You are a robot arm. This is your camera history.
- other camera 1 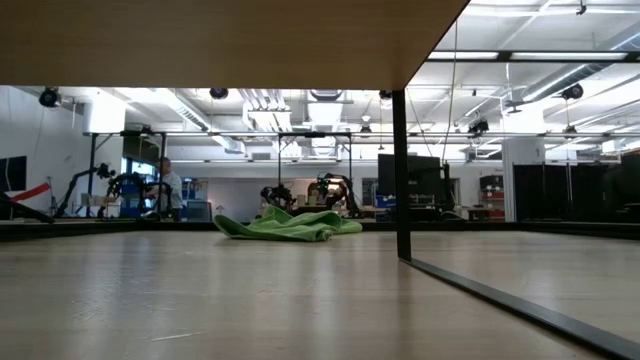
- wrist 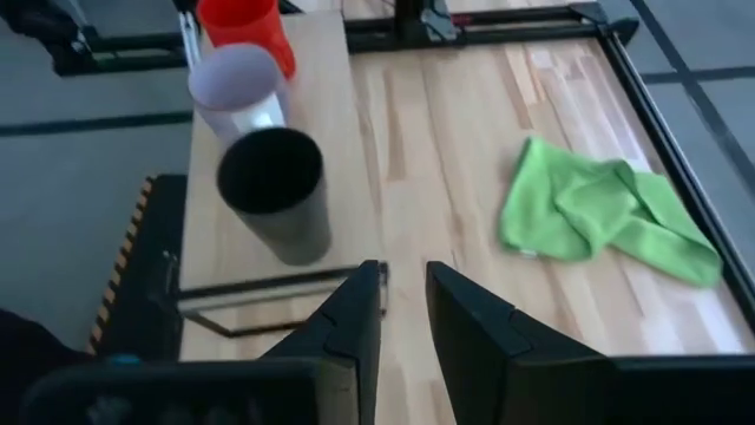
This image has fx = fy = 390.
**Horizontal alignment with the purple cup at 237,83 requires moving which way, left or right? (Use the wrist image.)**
left

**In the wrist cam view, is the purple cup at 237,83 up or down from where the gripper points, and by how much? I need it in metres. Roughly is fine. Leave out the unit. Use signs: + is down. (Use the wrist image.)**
-0.04

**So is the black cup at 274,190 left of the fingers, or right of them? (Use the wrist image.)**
left

